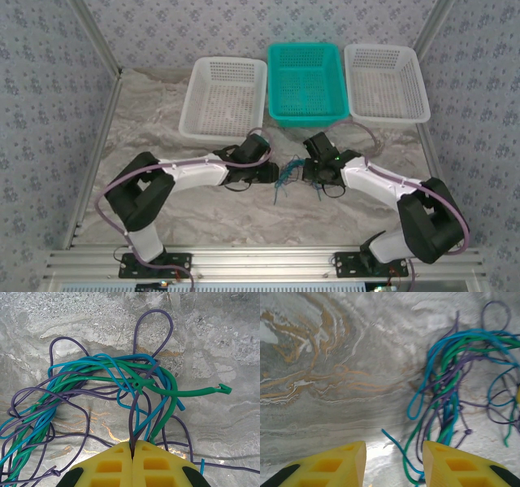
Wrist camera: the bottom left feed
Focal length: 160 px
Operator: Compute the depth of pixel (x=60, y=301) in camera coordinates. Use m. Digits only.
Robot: 0.131
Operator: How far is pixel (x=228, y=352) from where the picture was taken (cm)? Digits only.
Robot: 11.1
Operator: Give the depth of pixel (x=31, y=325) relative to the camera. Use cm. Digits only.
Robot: 13.7
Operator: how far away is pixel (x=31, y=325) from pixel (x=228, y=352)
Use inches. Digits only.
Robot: 6.3
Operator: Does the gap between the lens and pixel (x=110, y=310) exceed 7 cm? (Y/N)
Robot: Y
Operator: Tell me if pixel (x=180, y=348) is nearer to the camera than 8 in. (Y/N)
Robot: Y
